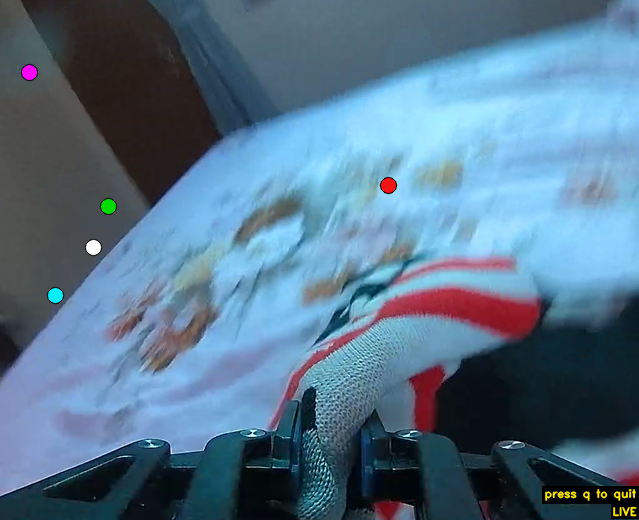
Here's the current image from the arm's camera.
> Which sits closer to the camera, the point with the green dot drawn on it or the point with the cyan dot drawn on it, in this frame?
the point with the cyan dot drawn on it
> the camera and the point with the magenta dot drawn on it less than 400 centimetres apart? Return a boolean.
true
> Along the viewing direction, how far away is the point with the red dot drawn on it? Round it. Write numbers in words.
fifty-seven centimetres
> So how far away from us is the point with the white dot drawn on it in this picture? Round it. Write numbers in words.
two hundred forty centimetres
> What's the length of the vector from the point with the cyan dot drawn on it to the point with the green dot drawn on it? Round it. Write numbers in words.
sixty-three centimetres
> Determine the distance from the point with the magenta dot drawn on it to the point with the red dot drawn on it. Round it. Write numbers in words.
two hundred fifty-two centimetres
